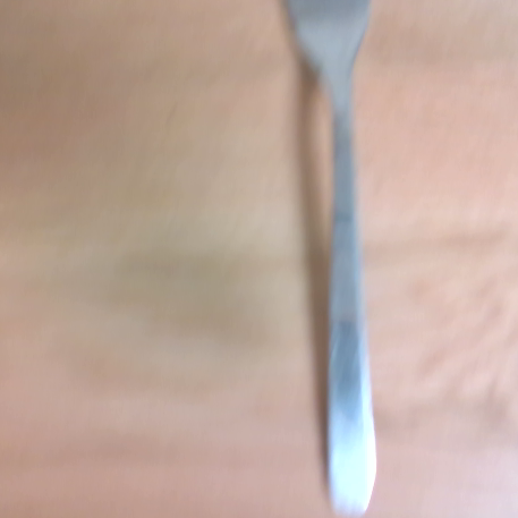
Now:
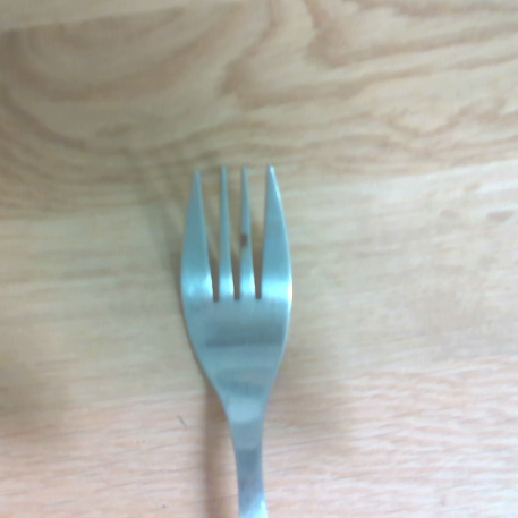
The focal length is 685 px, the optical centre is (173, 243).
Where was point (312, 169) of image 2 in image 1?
out of view
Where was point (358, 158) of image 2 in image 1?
out of view
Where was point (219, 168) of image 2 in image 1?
out of view
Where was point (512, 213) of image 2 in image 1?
out of view
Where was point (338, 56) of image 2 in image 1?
out of view
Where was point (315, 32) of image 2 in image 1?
out of view
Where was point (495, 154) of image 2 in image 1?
out of view
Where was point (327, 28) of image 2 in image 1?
out of view
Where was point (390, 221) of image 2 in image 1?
out of view
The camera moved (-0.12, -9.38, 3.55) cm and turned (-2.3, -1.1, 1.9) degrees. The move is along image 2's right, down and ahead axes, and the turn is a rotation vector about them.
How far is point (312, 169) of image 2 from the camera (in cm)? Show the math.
In image 1: out of view, so can't triangulate
Depth ~ 17.9 cm
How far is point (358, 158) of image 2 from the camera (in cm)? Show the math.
In image 1: out of view, so can't triangulate
Depth ~ 17.9 cm
